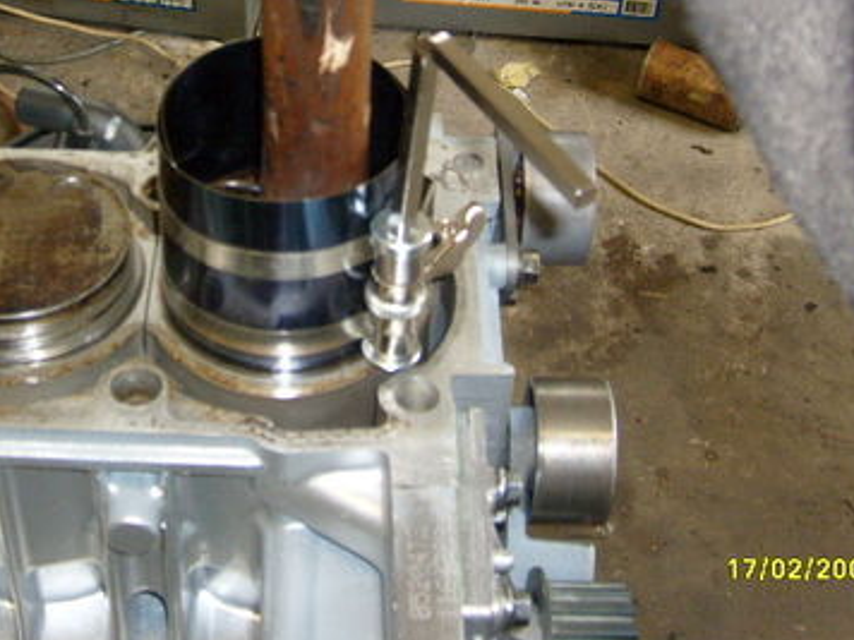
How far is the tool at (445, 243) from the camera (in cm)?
46.3
